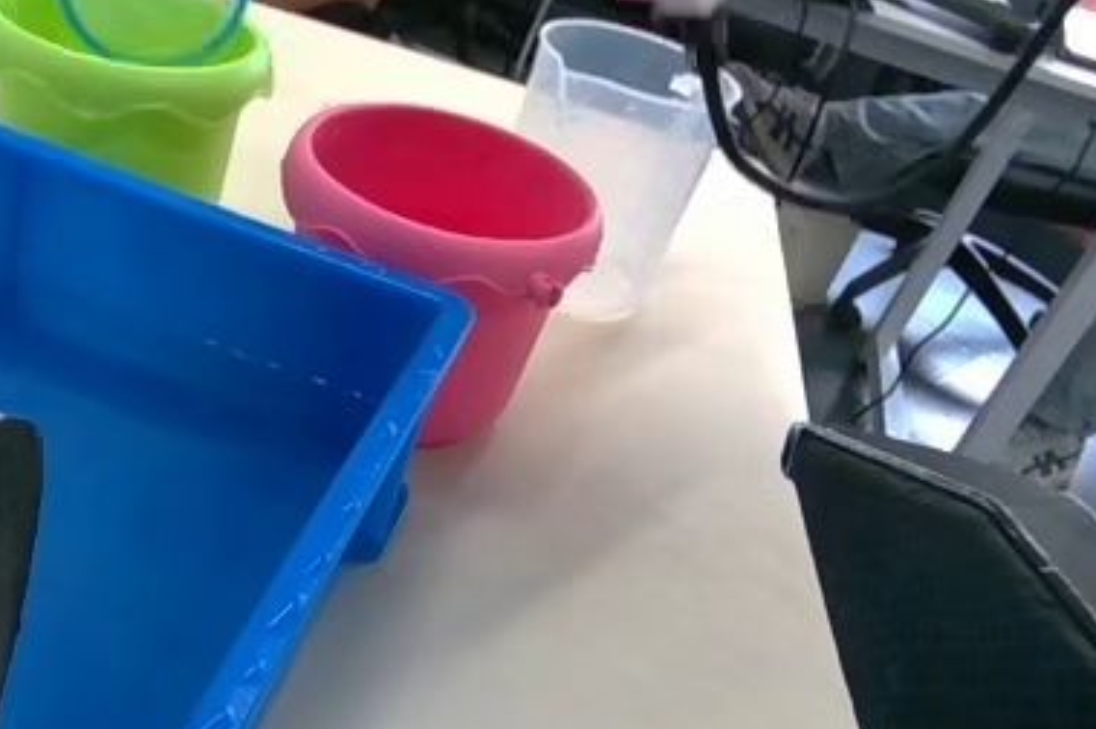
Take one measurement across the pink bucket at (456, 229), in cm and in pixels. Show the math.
True size ~ 9.9 cm
Endpoints: (384, 104), (528, 355)
Size in pixels = sqrt((528 - 384)**2 + (355 - 104)**2) = 289 px
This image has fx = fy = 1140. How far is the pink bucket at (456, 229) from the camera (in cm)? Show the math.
Depth = focal length * true size / size in pixels = 1140 * 9.9 / 289 = 39.1 cm
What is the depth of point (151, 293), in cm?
34.2
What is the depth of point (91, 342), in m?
0.355
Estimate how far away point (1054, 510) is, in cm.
7.1
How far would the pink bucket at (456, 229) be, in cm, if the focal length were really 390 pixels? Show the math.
Depth = focal length * true size / size in pixels = 390 * 9.9 / 289 = 13.4 cm
